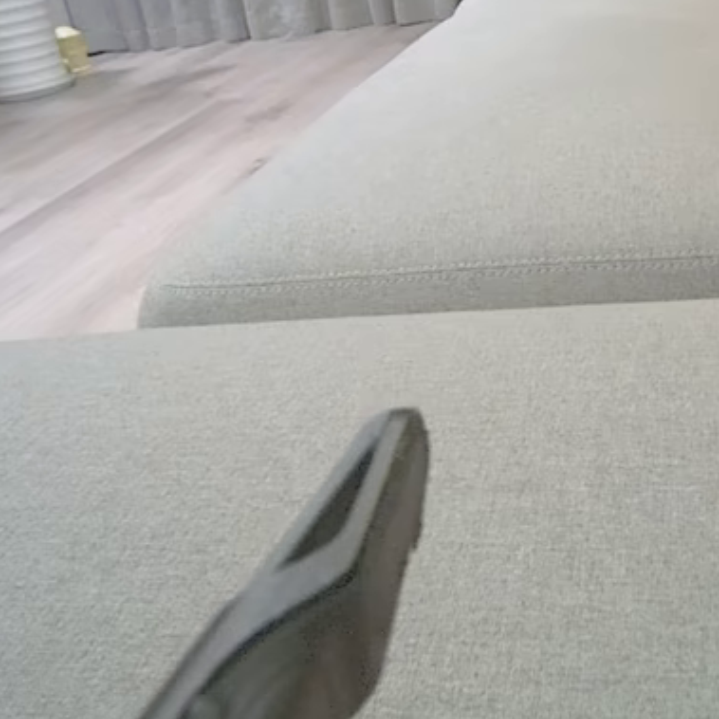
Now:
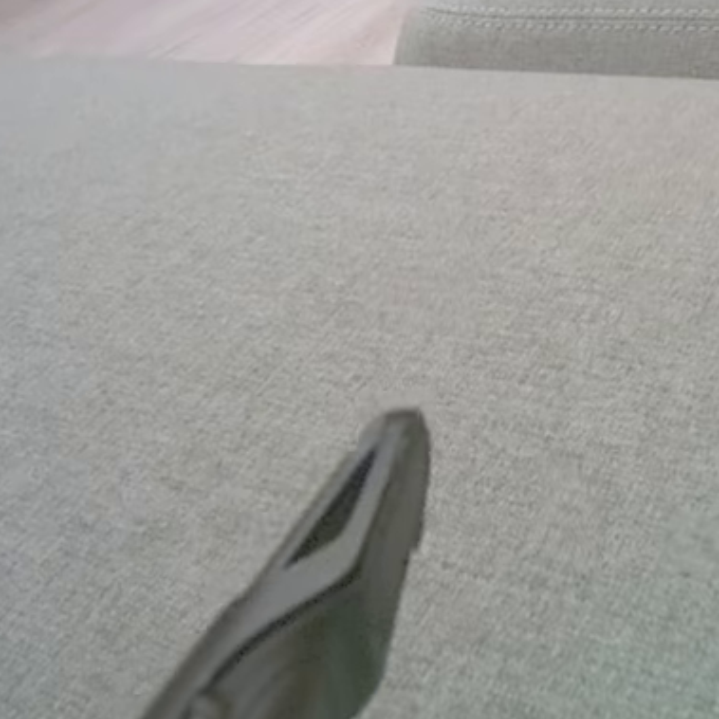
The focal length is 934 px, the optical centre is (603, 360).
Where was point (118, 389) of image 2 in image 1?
[14, 526]
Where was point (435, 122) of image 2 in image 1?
[190, 360]
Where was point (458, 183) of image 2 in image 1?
[212, 391]
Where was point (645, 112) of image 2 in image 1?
[329, 339]
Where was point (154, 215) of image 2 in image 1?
[2, 437]
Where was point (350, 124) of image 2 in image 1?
[129, 368]
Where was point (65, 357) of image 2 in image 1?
out of view
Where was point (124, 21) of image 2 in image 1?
out of view
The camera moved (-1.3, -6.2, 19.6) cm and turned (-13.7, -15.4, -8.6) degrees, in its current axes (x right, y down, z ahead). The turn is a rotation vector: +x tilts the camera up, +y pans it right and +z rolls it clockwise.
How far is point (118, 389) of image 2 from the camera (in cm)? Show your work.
Same point in image 1: (14, 526)
Lens distortion: small
With the camera's turn undone = (14, 526) rotated by (13.7, 15.4, 8.6) degrees = (322, 233)
Parallax in x = 322 - 118 = 204 px
Pixels from centre = 322 - 603 = -281 px
Depth = (focal length * move right - pixels from centre * move ahead) / parallax = (934 * (-1.3) - (-281) * 19.6) / 204 = (-1214.2 - (-5507.6)) / 204 = 4293.4 / 204 = 21.0 cm
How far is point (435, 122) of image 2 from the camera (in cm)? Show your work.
Same point in image 1: (190, 360)
Lens distortion: small
With the camera's turn undone = (190, 360) rotated by (13.7, 15.4, 8.6) degrees = (476, 99)
Parallax in x = 476 - 435 = 41 px
Pixels from centre = 476 - 603 = -127 px
Depth = (focal length * move right - pixels from centre * move ahead) / parallax = (934 * (-1.3) - (-127) * 19.6) / 41 = (-1214.2 - (-2489.2)) / 41 = 1275 / 41 = 31.1 cm
